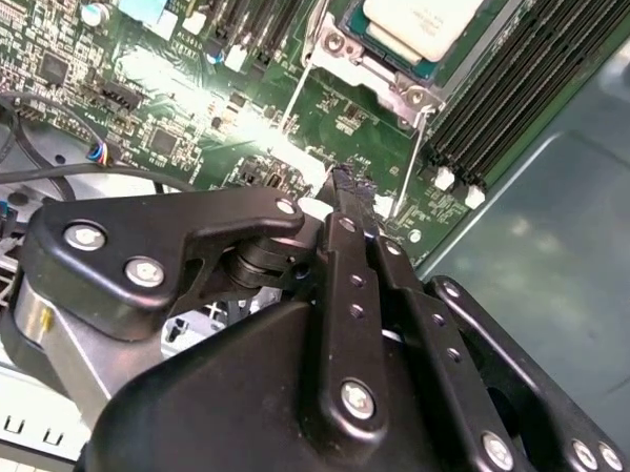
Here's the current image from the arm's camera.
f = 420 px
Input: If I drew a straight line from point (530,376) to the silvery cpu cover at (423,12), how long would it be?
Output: 5.9 in
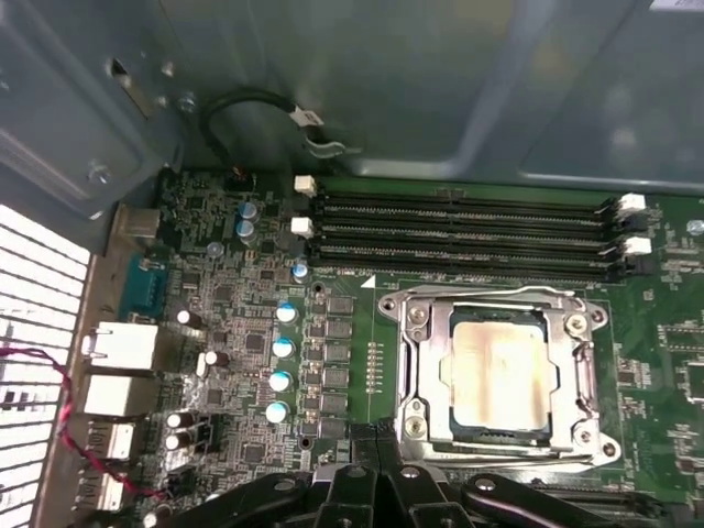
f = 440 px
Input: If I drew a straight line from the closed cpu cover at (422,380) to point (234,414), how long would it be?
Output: 3.2 in
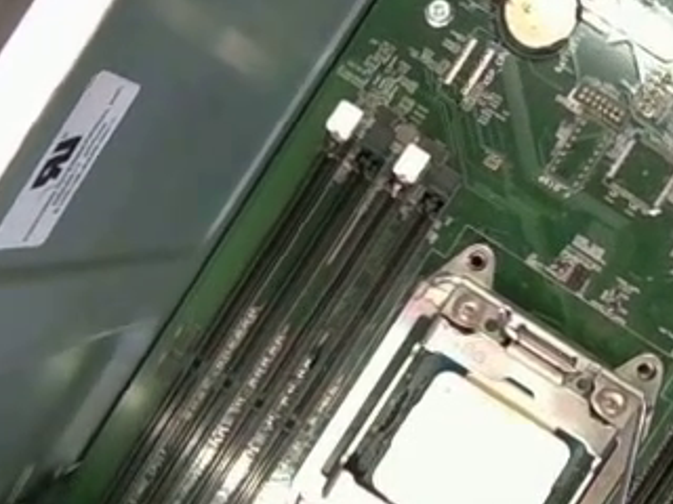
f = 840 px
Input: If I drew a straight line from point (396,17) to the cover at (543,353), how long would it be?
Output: 4.0 in
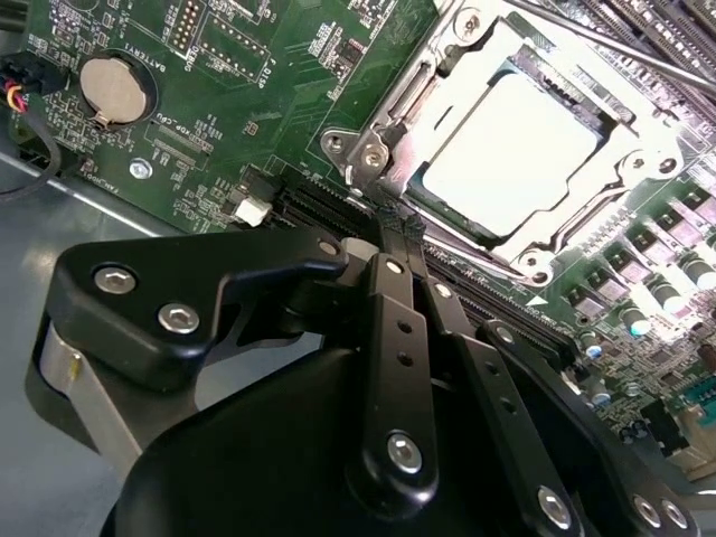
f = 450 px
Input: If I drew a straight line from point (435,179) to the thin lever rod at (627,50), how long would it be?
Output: 2.5 in
